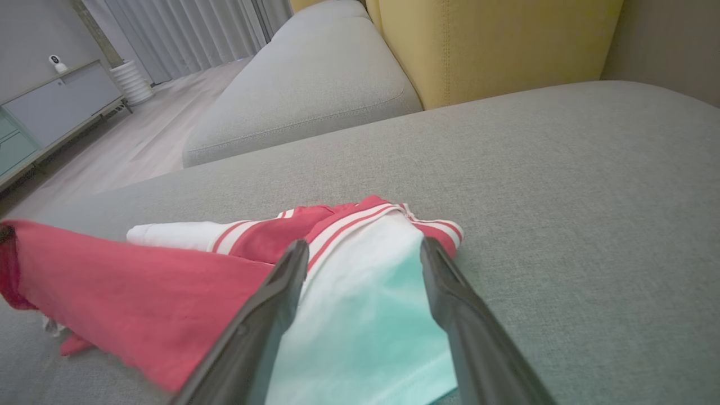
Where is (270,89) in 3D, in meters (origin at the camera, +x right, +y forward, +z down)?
(-0.220, 0.675, -0.334)

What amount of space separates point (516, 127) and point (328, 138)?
24.1 cm

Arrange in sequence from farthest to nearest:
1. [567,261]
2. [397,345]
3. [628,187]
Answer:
[628,187] → [567,261] → [397,345]

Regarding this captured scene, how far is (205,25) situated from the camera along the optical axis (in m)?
3.07

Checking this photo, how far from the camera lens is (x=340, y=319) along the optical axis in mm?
153

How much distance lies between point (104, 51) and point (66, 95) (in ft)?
3.06

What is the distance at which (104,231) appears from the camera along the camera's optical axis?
0.34m

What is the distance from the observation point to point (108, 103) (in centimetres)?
234.9

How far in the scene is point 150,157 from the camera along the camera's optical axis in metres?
1.60

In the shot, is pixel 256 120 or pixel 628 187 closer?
pixel 628 187

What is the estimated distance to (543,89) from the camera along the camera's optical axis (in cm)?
39.7

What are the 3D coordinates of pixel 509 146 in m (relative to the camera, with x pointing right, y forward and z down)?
(0.153, 0.281, -0.081)

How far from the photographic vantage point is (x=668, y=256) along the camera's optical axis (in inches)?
6.67

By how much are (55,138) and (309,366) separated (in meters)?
2.85

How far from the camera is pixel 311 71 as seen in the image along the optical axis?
70.7 cm

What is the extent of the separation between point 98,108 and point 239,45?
1690 millimetres

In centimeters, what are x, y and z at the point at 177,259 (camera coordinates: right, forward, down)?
(-12.1, 18.1, 2.2)

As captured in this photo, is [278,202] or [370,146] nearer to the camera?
[278,202]

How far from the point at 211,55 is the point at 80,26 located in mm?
1212

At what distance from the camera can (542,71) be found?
46.4 cm

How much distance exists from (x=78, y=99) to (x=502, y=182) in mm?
3143

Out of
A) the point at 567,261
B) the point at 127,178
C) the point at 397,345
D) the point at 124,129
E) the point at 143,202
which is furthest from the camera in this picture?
the point at 124,129
